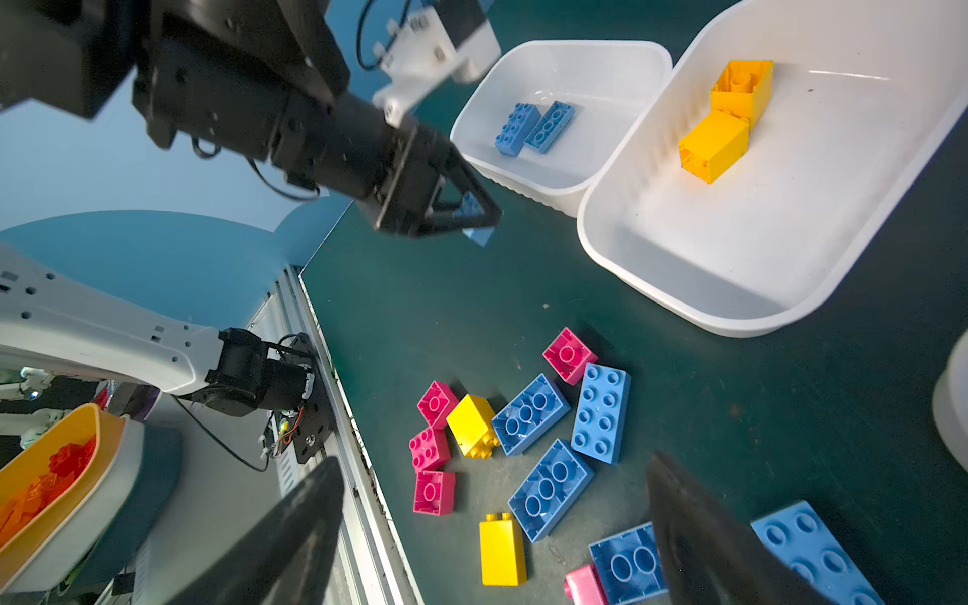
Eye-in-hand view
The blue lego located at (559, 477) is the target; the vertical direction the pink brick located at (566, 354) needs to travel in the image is down.
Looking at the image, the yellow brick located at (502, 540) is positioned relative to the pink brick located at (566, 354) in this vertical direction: down.
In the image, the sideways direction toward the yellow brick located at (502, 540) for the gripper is right.
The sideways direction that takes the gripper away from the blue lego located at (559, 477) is left.
